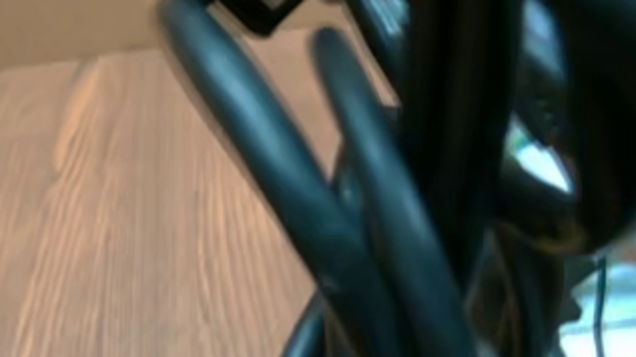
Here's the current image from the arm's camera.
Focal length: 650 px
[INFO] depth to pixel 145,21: 872 millimeters.
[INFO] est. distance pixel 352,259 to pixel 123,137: 708 millimeters.
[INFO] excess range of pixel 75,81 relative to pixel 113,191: 163 millimeters.
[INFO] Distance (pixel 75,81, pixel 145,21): 127 millimeters.
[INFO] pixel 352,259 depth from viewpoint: 85 millimeters.
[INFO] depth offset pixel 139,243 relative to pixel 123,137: -125 millimeters.
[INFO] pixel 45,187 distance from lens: 689 millimeters.
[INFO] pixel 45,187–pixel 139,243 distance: 151 millimeters.
